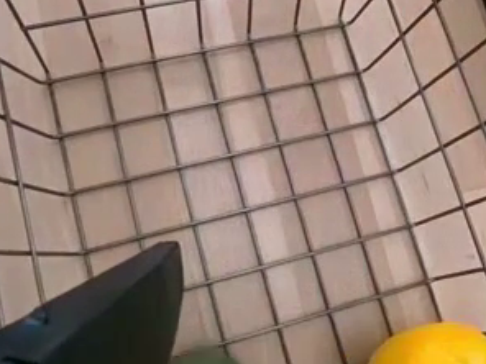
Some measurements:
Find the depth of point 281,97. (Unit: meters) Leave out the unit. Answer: 0.276
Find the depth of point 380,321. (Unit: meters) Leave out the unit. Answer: 0.250
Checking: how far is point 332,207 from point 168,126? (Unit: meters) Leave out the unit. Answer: 0.091
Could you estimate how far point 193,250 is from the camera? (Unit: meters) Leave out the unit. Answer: 0.255
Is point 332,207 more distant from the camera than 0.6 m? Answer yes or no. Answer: No.
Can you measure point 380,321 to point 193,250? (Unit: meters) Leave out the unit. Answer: 0.096
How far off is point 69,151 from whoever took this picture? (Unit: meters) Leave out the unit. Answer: 0.264
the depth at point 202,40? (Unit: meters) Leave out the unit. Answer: 0.282
